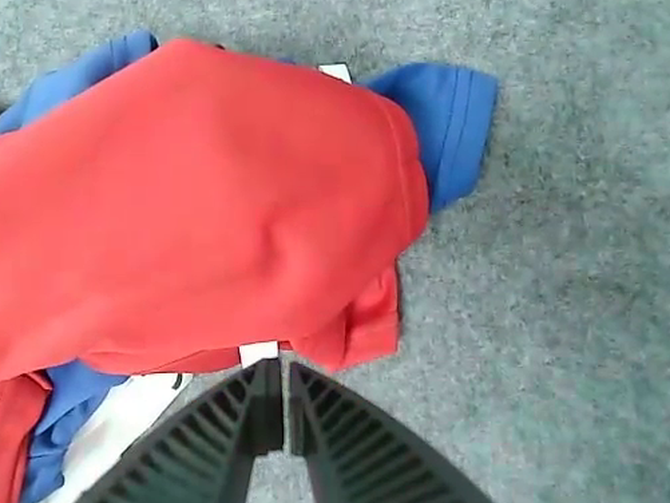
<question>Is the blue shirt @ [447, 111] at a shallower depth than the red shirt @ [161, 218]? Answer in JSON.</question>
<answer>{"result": false}</answer>
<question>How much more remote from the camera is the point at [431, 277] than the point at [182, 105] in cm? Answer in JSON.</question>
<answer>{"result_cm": 9.3}</answer>
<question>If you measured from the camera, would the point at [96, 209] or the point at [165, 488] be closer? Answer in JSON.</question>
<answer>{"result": "point at [165, 488]"}</answer>
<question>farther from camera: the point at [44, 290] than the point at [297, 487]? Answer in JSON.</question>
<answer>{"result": false}</answer>
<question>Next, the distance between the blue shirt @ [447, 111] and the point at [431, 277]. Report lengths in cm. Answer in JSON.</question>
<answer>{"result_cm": 7.7}</answer>
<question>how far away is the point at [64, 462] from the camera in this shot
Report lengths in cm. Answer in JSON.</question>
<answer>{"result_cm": 27.9}</answer>
